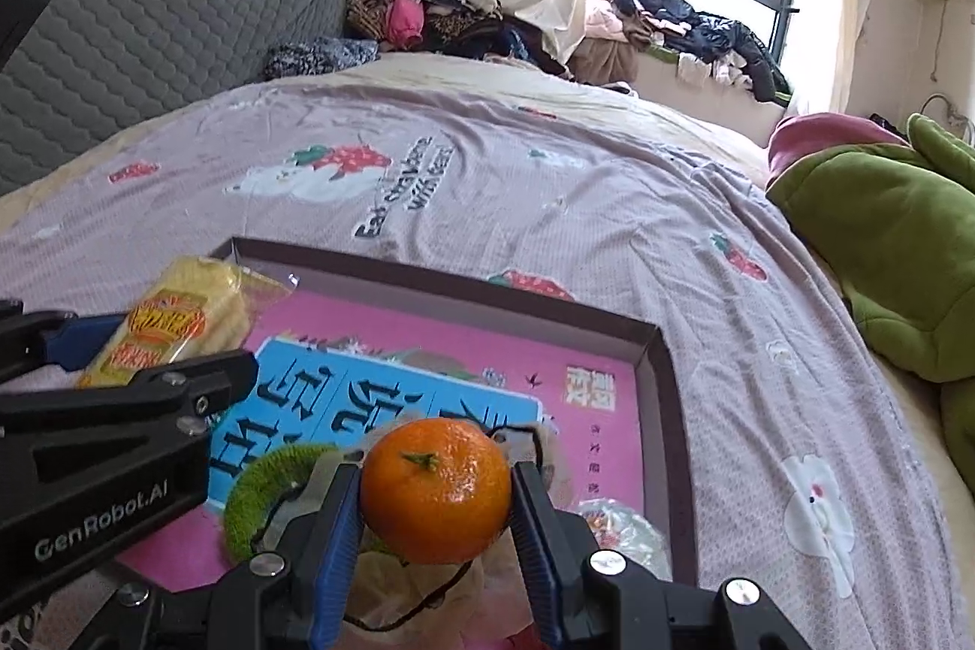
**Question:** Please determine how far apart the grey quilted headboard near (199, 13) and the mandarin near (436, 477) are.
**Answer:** The mandarin near (436, 477) lies at a distance from the grey quilted headboard near (199, 13) of about 44.8 inches.

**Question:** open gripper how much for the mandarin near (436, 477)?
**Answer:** The real-world width of the mandarin near (436, 477) is close to 1.4 inches.

